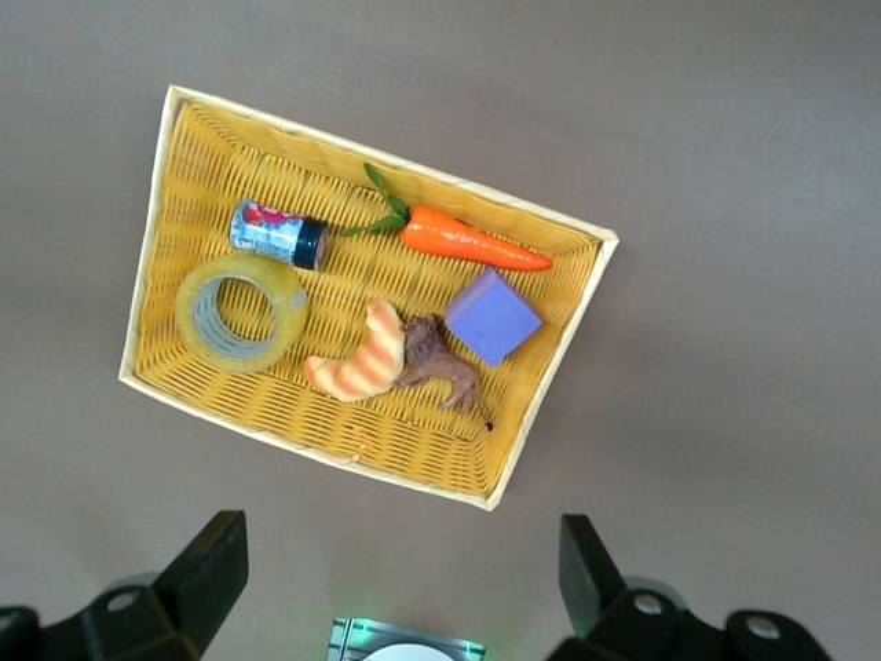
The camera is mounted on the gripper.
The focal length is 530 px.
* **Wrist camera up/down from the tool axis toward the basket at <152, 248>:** up
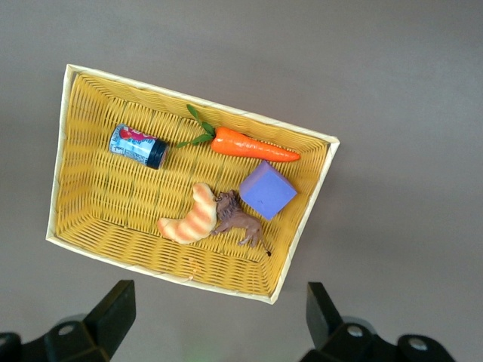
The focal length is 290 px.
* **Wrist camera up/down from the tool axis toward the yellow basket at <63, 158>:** up
